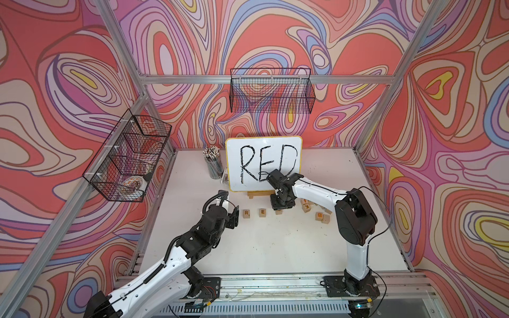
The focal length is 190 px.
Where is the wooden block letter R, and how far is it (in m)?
(246, 213), 0.918 m
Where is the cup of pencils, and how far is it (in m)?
(212, 154), 0.947 m
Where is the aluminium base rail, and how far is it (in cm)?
(205, 295), 72.9 cm
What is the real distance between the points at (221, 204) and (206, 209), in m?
0.092
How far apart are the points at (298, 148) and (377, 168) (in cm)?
51.9
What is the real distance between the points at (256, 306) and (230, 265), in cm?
18.1
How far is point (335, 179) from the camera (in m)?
1.076
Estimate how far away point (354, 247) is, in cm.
55.4
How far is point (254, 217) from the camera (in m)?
0.936
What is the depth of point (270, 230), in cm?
90.3
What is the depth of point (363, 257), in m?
0.580
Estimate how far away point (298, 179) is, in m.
0.676
